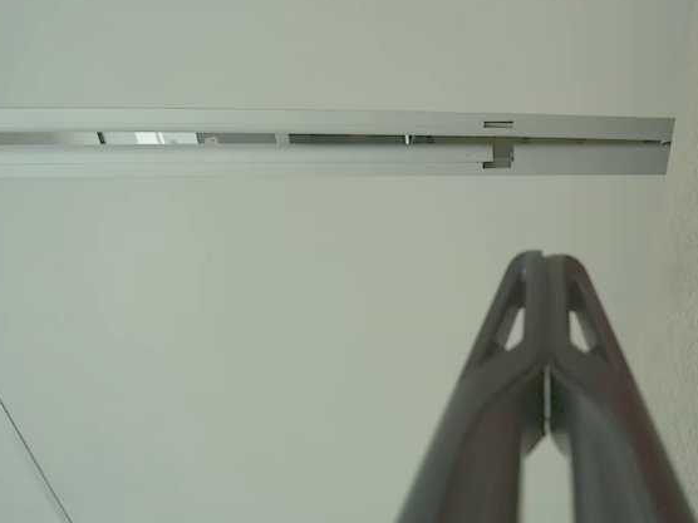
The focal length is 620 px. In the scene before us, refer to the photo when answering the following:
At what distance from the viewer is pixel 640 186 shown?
69.9cm

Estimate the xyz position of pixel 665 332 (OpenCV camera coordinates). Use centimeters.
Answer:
(20.8, 5.0, 38.2)

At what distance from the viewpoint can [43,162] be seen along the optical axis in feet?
2.738

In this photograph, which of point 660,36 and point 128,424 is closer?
point 660,36

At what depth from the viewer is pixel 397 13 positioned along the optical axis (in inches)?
26.60

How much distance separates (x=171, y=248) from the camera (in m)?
0.864

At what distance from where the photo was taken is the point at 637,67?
65.3 cm

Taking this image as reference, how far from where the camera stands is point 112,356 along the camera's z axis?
987 millimetres

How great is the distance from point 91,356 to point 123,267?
174mm

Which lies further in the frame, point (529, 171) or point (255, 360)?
point (255, 360)

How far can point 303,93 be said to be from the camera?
0.747 metres

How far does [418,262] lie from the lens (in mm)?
805

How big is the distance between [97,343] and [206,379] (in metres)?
0.151

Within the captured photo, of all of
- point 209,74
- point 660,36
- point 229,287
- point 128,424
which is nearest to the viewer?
point 660,36

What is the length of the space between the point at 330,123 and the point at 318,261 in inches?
7.01

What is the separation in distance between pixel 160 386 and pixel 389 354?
340 millimetres

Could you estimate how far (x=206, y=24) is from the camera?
723 millimetres

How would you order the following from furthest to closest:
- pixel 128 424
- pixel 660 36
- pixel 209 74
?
1. pixel 128 424
2. pixel 209 74
3. pixel 660 36

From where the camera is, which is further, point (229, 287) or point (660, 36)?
point (229, 287)

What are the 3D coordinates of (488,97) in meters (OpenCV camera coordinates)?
(0.160, -0.194, 0.712)

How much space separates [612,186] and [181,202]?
1.710 feet

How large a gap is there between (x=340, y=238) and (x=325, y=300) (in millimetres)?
96

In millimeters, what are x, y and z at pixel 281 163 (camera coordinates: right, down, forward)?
(-75, -115, 769)
